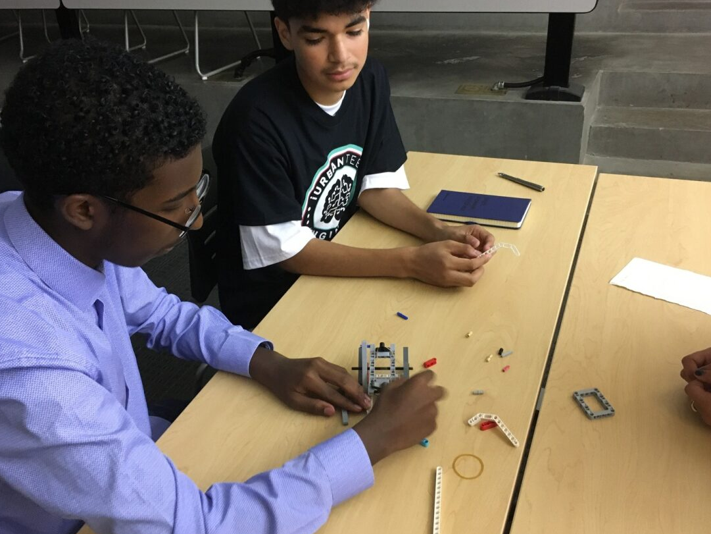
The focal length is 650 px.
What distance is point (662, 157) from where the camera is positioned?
3.36m

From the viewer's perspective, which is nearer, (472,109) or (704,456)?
(704,456)

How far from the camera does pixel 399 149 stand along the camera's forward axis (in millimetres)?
1754

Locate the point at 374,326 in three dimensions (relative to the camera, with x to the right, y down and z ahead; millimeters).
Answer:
(36, 113, 1225)

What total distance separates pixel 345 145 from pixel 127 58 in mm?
844

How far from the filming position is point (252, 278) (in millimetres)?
1606

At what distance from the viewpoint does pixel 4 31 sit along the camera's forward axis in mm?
5355

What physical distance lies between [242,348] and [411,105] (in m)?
2.44

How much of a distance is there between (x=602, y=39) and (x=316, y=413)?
11.9 ft

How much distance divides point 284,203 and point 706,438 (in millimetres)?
884

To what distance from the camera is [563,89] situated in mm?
3096

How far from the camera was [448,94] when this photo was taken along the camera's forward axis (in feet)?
10.8

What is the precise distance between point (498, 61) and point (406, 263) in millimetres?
2715

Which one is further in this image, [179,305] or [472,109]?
[472,109]

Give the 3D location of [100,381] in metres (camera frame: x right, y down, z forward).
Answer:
(-0.34, 0.15, 0.85)

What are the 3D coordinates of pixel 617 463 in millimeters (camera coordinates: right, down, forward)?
(366, 275, 913)

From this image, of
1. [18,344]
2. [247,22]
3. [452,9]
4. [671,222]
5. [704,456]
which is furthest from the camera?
[247,22]

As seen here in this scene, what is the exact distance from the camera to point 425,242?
1512 millimetres

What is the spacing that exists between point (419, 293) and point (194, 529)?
2.28 feet

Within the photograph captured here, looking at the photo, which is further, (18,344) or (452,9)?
(452,9)

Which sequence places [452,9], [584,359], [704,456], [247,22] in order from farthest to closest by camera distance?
[247,22], [452,9], [584,359], [704,456]

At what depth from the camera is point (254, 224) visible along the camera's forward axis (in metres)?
1.39

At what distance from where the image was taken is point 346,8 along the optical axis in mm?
1362
